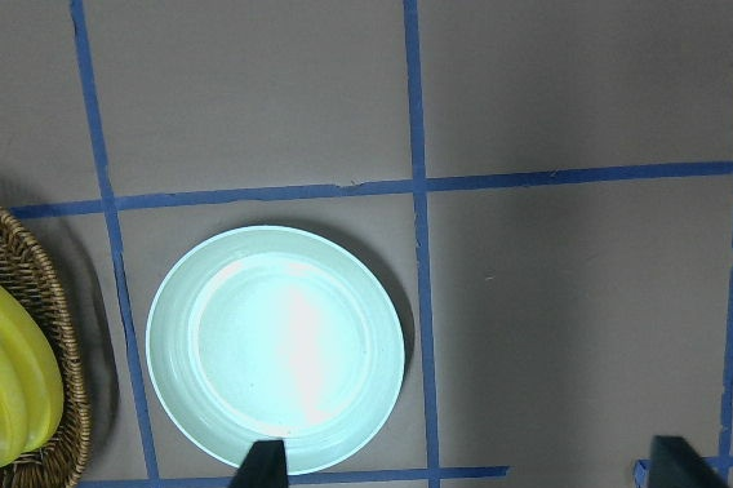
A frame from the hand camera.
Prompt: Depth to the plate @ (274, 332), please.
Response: about 47.2 cm

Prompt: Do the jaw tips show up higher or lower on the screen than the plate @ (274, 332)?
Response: lower

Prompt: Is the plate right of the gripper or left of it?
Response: left

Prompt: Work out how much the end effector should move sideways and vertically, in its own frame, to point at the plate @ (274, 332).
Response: left 13.5 cm, down 4.5 cm

